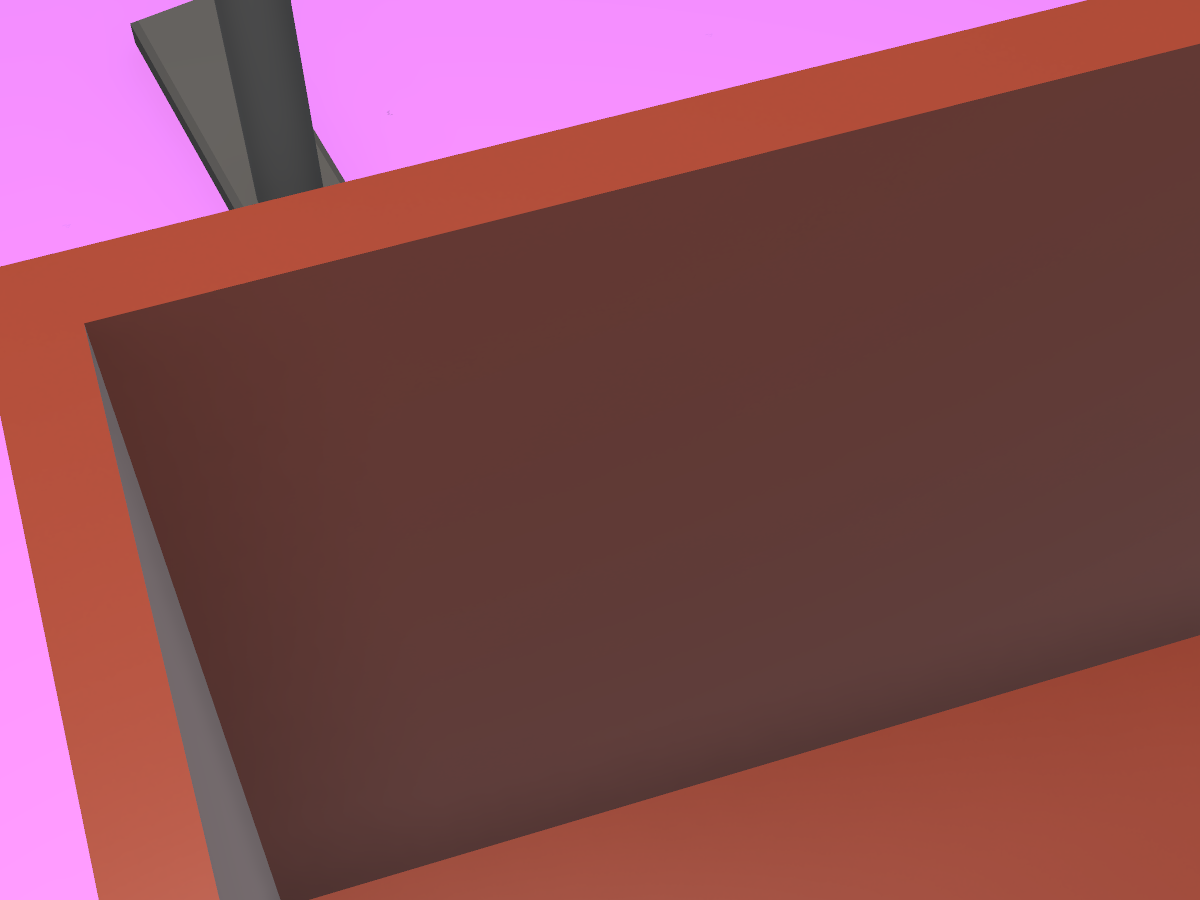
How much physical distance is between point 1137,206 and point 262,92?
0.830 feet

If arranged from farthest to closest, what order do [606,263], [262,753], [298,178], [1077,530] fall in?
[298,178], [1077,530], [262,753], [606,263]

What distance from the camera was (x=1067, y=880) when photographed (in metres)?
0.493

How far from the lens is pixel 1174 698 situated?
518 millimetres

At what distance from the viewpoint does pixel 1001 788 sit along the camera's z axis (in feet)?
1.658

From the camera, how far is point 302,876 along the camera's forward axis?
481 mm

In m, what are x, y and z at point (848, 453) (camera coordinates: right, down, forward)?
(0.045, 0.001, 0.405)

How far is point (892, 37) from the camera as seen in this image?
638 millimetres

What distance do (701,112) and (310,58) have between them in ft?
1.070

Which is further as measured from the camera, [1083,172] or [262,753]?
[262,753]

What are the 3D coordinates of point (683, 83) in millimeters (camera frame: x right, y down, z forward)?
(24, -104, 629)

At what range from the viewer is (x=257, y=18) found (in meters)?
0.526

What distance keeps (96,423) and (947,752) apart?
267 millimetres

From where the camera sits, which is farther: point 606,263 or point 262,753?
point 262,753

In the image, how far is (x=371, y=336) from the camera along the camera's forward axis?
33.3 cm

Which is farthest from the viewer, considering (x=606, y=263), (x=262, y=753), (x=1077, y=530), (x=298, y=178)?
(x=298, y=178)

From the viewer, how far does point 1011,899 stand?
0.491 m

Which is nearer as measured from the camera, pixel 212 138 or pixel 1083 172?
pixel 1083 172

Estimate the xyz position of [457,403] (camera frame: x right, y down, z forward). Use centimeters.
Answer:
(-2.3, -0.7, 35.4)

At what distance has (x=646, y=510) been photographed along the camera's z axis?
0.399 metres

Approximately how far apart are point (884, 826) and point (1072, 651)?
0.060 metres

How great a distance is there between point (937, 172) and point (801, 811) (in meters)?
0.203

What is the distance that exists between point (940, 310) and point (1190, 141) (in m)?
0.049
